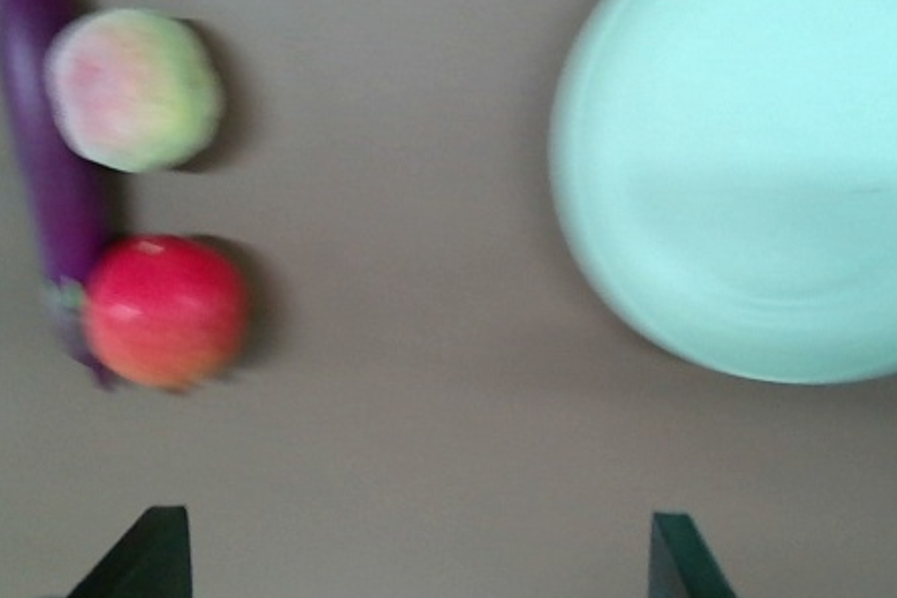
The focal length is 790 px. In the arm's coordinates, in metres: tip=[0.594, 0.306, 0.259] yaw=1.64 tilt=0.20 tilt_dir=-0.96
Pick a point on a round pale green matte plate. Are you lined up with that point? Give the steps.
Round pale green matte plate: pixel (827, 130)
Going straight down, the gripper lands at: (537, 253)
Error right in the picture ≈ 0.137 m
Error up in the picture ≈ 0.066 m
Picture right, in the arm's axes = (cos(yaw), sin(yaw)) = (cos(1.64), sin(1.64)) = (-0.069, 0.998)
Picture up, in the arm's axes = (-sin(yaw), cos(yaw)) = (-0.998, -0.069)
Move = error right × picture right + error up × picture up = 0.137 × (-0.069, 0.998) + 0.066 × (-0.998, -0.069) = (-0.075, 0.132) m
Target = tip + move = (0.594, 0.306) + (-0.075, 0.132) = (0.519, 0.438) m
Distance to move = √((-0.075)² + 0.132²) = 0.152 m
Lined up (within 0.02 m)? 0.152 ≥ 0.02, so no
